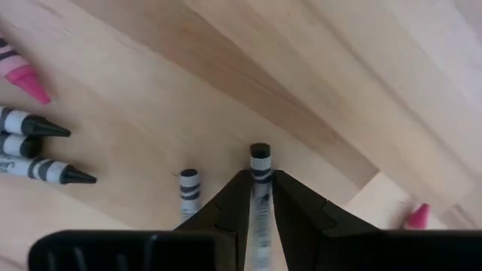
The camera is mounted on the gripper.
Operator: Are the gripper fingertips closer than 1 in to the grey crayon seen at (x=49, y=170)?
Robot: no
